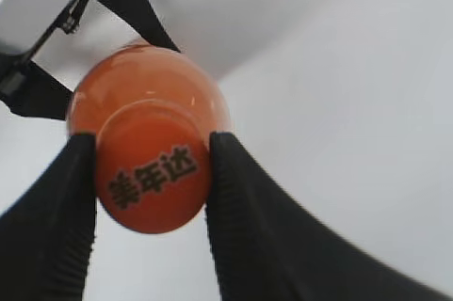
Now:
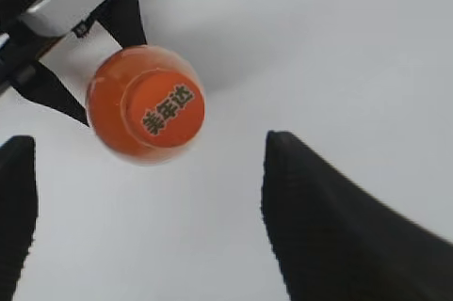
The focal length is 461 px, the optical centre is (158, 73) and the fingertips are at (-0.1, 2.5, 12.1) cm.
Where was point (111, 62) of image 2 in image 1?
[96, 73]
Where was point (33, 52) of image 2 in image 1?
[10, 62]
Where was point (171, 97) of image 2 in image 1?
[163, 161]
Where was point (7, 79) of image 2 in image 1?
out of view
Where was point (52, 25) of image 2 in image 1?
[9, 43]
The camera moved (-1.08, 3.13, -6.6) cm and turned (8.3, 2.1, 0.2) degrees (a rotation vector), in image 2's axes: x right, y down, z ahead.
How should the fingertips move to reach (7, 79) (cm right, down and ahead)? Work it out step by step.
Match in image 1: out of view, so can't triangulate
Depth by eye ≈ 30.0 cm
Right of the camera = (x - centre x) · depth / focal length = (7 - 158) · 30.0 / 461 = -9.8 cm
Down from the camera = (y - centre y) · depth / focal length = (79 - 73) · 30.0 / 461 = 0.4 cm
From the fingertips = (right, down, depth) - fingertips = (-9.8, 0.4, 30.0) - (-0.1, 2.5, 12.1) = (-9.7, -2.1, 17.9) cm
Between the fingers? no
